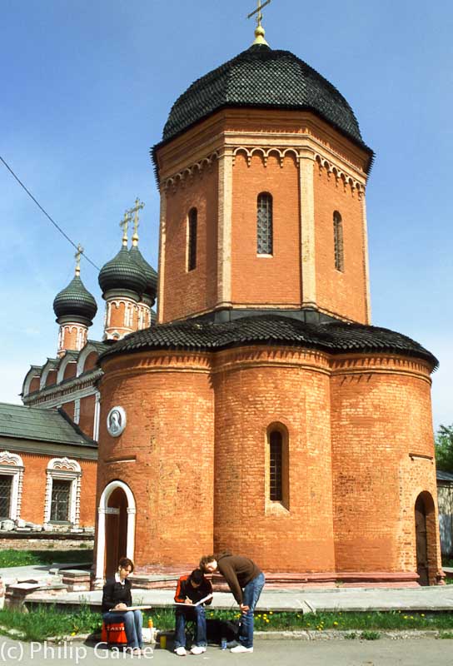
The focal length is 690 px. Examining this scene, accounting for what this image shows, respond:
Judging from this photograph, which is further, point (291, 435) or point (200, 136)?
point (200, 136)

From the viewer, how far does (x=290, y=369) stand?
1318 cm

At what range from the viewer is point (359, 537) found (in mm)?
12883

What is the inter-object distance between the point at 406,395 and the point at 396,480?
5.66 ft

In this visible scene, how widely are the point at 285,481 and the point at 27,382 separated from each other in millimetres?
31534

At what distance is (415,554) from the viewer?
510 inches

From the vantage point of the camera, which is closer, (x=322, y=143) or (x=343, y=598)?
(x=343, y=598)

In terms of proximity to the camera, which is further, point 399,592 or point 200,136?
point 200,136

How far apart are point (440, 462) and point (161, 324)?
24.1m

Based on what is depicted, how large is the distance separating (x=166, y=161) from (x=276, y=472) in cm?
869

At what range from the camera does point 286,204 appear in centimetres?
1570

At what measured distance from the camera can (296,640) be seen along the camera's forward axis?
7.81 m

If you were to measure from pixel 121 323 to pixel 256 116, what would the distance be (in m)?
20.7

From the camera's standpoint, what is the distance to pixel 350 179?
17141 millimetres

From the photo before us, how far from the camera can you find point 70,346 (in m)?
38.3

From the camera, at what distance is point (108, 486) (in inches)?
539

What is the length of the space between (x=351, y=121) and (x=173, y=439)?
9493 millimetres

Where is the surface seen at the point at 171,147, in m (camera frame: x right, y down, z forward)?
(-1.36, -4.64, 17.22)

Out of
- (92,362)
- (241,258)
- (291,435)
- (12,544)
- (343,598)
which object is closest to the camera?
(343,598)

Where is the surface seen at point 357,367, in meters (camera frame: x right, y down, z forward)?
(2.62, 0.69, 13.73)

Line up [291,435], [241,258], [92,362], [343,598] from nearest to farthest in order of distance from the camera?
[343,598] < [291,435] < [241,258] < [92,362]

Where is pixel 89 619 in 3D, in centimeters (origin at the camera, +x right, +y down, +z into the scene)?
(-164, 344, 826)

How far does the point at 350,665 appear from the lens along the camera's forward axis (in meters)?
6.54
